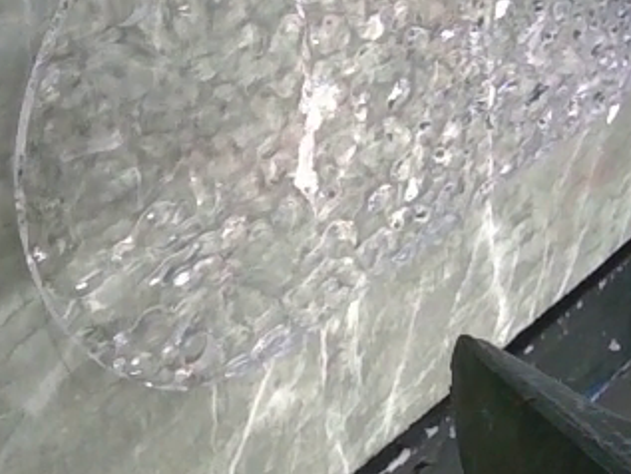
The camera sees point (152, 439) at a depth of 205 millimeters.
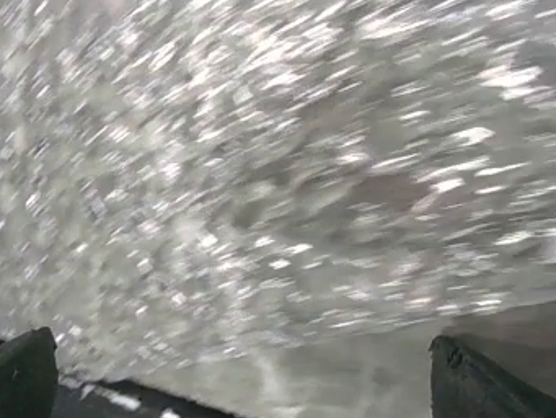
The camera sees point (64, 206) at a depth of 195 millimeters.
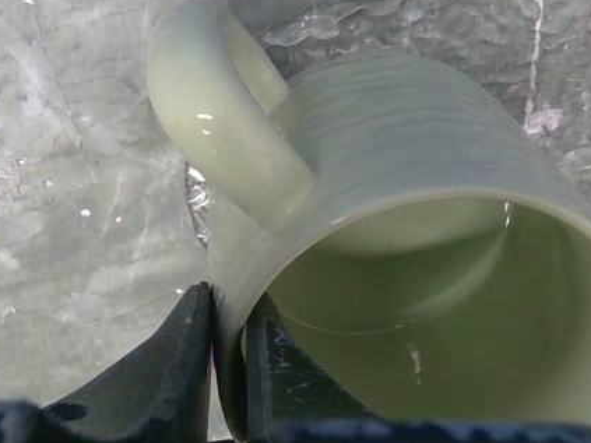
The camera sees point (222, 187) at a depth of 115 millimeters.
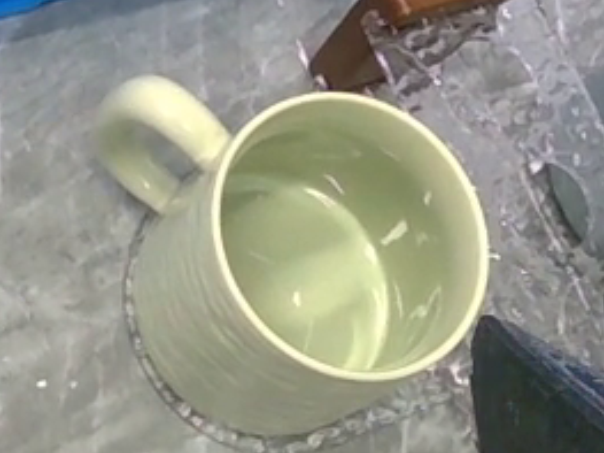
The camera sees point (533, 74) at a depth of 415 millimeters.
